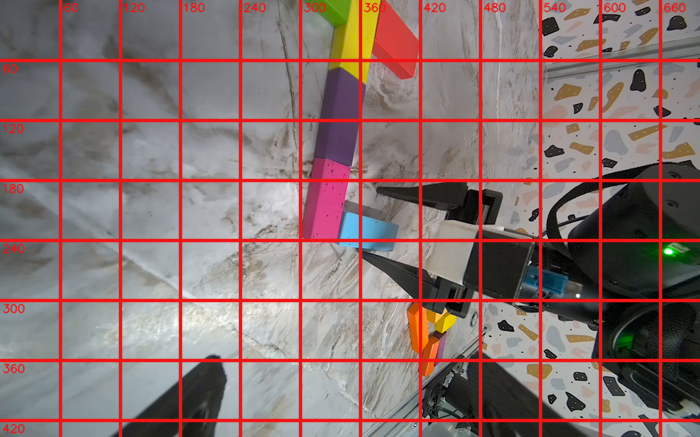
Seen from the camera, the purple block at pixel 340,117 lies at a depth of 185 mm.
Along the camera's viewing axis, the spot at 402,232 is 305 mm out.
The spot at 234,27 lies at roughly 136 mm from the camera.
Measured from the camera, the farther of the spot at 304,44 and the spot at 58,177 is the spot at 304,44.
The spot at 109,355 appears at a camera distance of 128 mm.
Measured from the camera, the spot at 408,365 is 406 mm away.
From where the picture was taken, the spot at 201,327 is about 158 mm away.
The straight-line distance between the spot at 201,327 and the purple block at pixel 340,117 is 166 mm.
